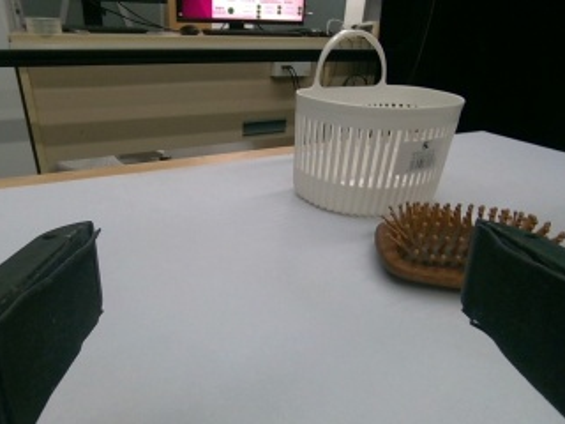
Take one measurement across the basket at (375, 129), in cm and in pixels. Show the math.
Real span ≈ 14.1 cm
Edges: (297, 105), (446, 152)
Span in the image = √((446 − 297)² + (152 − 105)²) = 156 px
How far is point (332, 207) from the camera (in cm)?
35.5
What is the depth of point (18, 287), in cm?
6.3
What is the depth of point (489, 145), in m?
0.599
